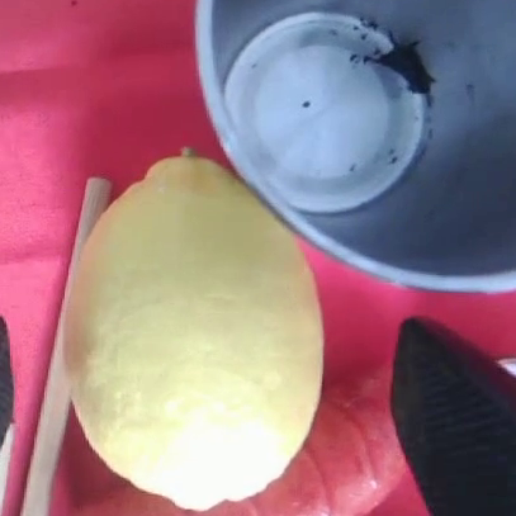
Question: In the wrist cam view, is the lemon at (195, 337) up or down from where the gripper points, and by how much? In cm, please.
Answer: Up 0.8 centimetres

Question: i need the depth for the lemon at (195, 337)
A) 11.4 centimetres
B) 7.3 centimetres
C) 4.6 centimetres
Answer: A

